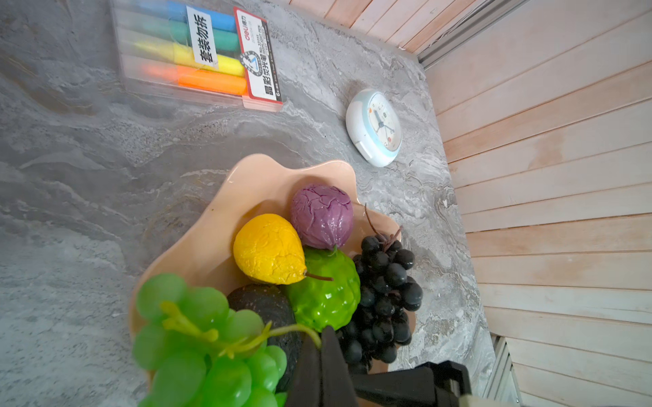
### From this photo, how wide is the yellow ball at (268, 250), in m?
0.050 metres

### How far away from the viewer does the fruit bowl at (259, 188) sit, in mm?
183 millimetres

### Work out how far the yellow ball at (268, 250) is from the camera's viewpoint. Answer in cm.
16.7 centimetres

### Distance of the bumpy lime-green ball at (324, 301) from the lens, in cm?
18.1 centimetres

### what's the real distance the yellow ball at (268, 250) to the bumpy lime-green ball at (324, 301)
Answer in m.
0.059 metres

